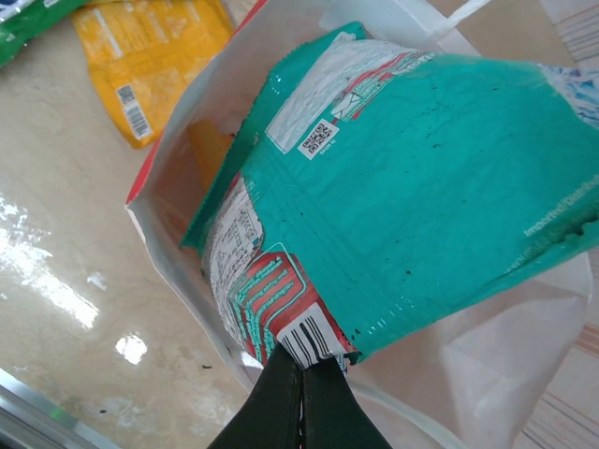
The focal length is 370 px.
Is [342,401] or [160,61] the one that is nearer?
[342,401]

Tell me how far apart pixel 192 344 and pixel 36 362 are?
5.85 inches

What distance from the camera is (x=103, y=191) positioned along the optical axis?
35.6 centimetres

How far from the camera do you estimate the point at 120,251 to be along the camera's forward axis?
0.37 metres

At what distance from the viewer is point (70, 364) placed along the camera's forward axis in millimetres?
369

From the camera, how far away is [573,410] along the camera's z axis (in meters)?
0.35

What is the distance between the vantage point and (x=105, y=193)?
0.36 m

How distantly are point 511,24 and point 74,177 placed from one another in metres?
0.52

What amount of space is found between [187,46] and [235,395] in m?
0.37

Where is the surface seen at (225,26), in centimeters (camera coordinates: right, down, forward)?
(-6.8, -18.5, 34.7)

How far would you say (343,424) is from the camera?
0.197 feet

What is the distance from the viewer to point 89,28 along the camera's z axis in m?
0.32

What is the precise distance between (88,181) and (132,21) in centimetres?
15.2

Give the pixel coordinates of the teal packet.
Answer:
(421, 187)

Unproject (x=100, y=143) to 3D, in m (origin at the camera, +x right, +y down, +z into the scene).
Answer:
(-0.188, -0.075, 0.350)

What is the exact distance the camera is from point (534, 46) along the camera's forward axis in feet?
1.48

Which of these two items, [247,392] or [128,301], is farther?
[247,392]

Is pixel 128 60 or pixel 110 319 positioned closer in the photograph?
pixel 128 60
